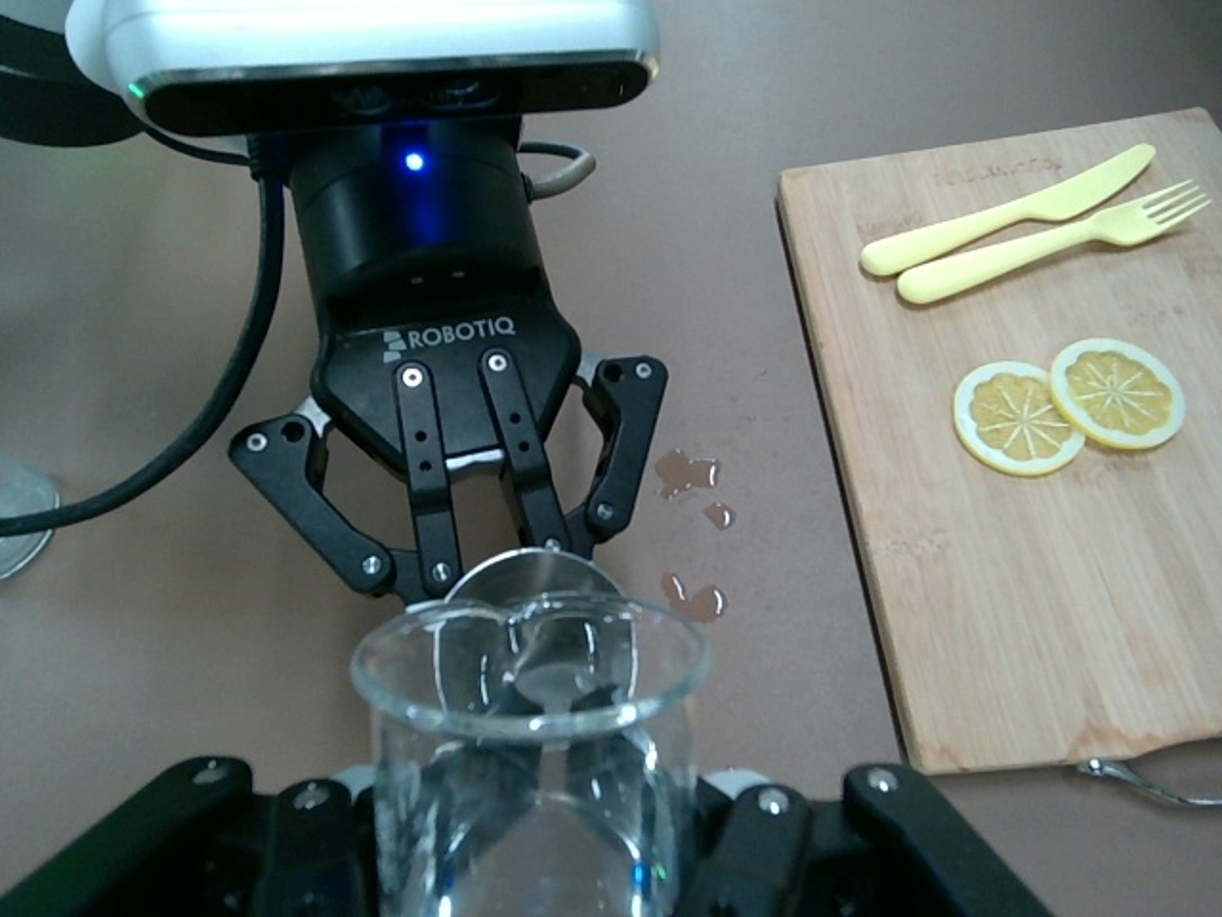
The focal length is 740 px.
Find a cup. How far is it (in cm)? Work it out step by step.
Position in the image: (537, 778)
Edges: (377, 754), (692, 754)
Size in the image = 692 - 377 = 315 px
Physical size ~ 5.0 cm
Distance = focal length * physical size / size in the image = 740 * 5.0 / 315 = 11.7 cm
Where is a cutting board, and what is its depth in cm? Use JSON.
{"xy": [1045, 606], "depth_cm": 30.1}
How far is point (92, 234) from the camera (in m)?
0.519
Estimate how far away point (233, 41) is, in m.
0.145
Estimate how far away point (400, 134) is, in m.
0.203
